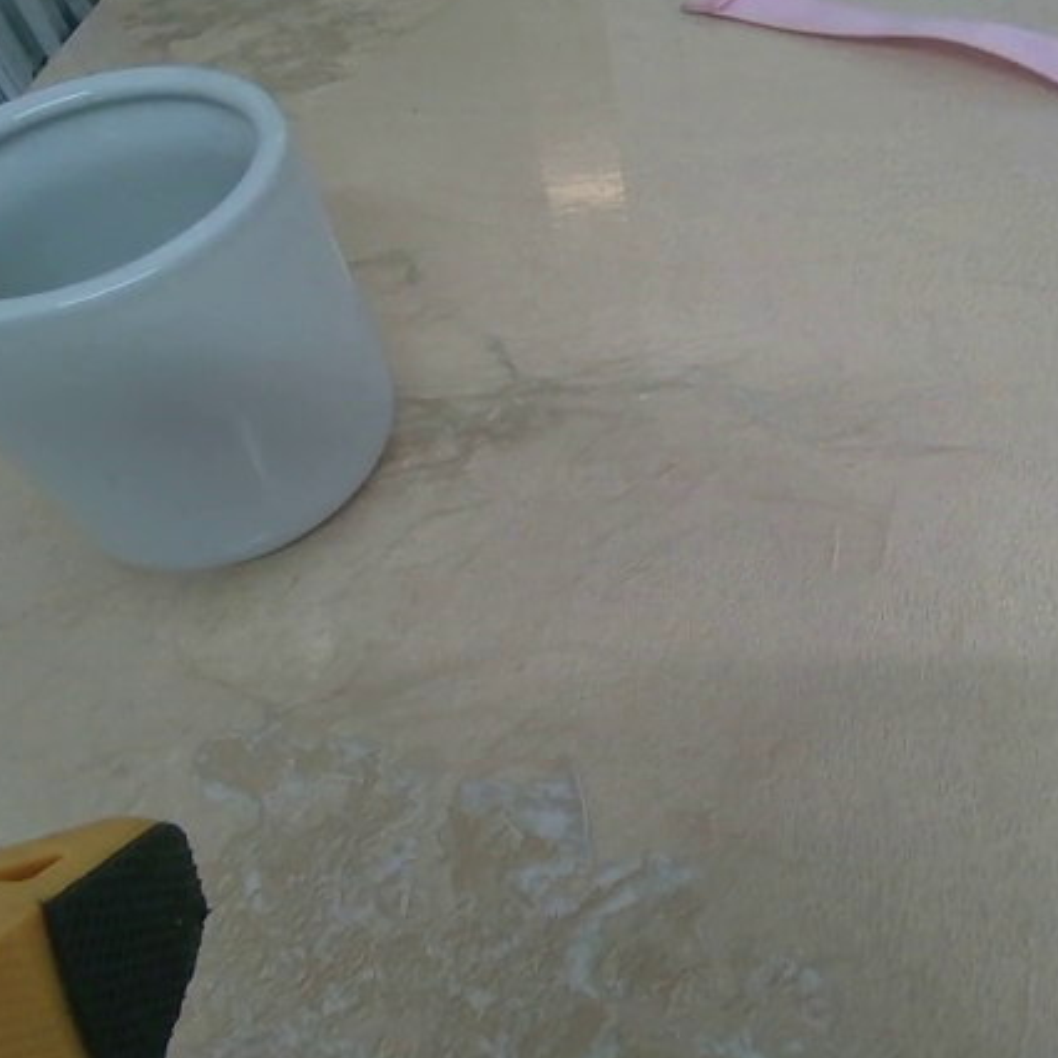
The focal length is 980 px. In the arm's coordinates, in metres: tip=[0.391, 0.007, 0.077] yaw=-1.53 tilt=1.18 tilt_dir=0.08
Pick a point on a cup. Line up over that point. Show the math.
Cup: pixel (103, 215)
Spot straight below the gripper: (706, 1027)
Offset right in the picture ~ -0.101 m
Offset up in the picture ~ 0.116 m
Picture right, in the arm's axes = (cos(yaw), sin(yaw)) = (cos(-1.53), sin(-1.53)) = (0.041, -0.999)
Picture up, in the arm's axes = (-sin(yaw), cos(yaw)) = (0.999, 0.041)
Move = offset right * picture right + offset up * picture up = -0.101 * (0.041, -0.999) + 0.116 * (0.999, 0.041) = (0.112, 0.106) m
New position = tip + move = (0.391, 0.007) + (0.112, 0.106) = (0.503, 0.113) m
Distance to move = sqrt(0.112**2 + 0.106**2) = 0.154 m
Lined up to begin with (within 0.02 m)? 0.154 >= 0.02, so no
